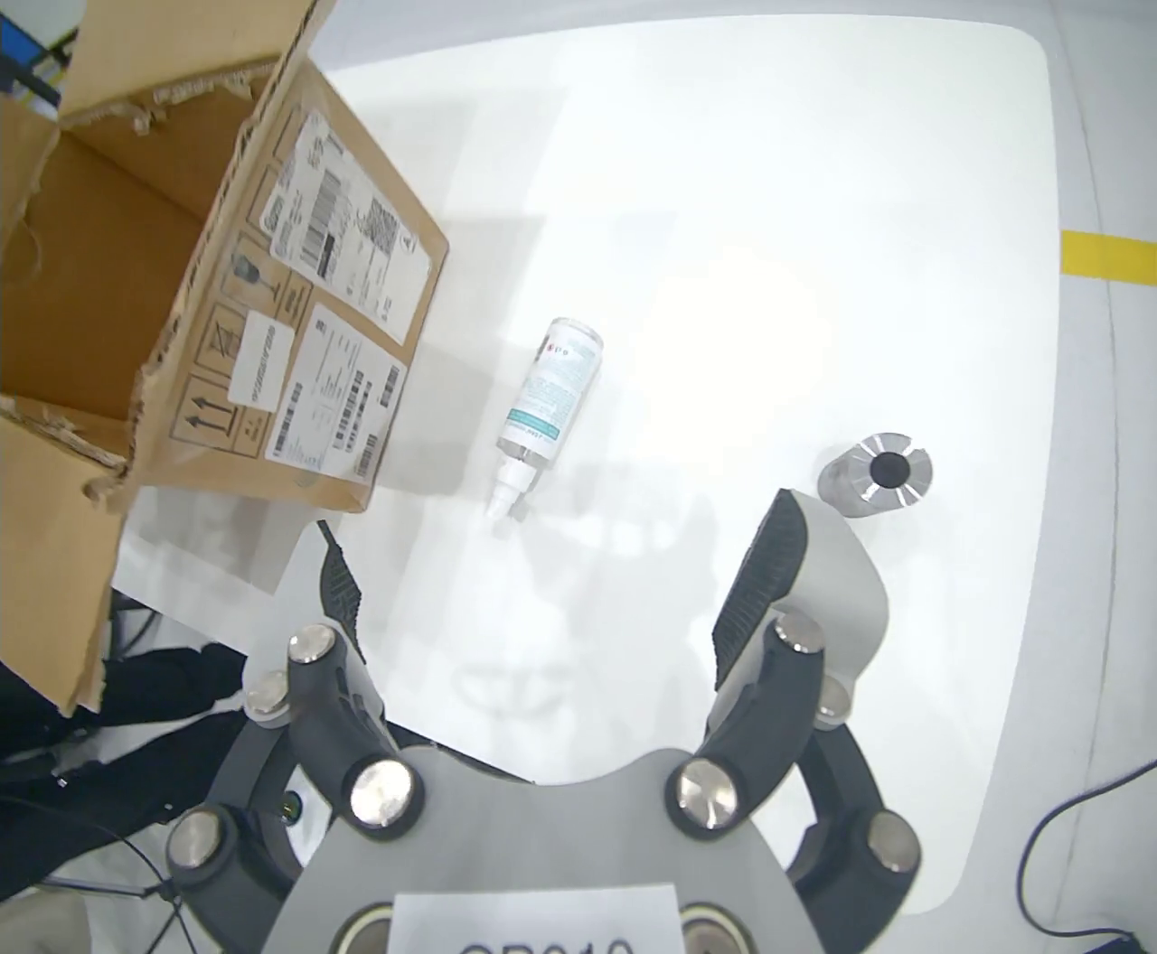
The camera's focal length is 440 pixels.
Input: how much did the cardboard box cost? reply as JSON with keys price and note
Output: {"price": null, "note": "can't tell the cost of the box from a photo"}
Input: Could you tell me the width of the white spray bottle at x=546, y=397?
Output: approximately 4.1 cm
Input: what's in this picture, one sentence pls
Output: An open robot gripper over a white table with a cardboard box, a bottle lying on its side and a metal cylinder.
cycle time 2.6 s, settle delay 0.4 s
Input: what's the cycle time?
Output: The cycle time is 2.6 s.
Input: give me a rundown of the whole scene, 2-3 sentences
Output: A two-fingered gripper is open over a white tabletop. An open cardboard box with shipping labels sits on the left, a small bottle with a white and teal label lies near the middle, and a metal cylinder with a dark hole in its end is on the right. Some dark cables are visible around the edges.
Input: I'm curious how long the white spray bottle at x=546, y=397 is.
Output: approximately 14.3 cm
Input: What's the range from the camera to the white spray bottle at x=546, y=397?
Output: approximately 27.8 cm
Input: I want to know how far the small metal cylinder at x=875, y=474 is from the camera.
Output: approximately 21.0 cm
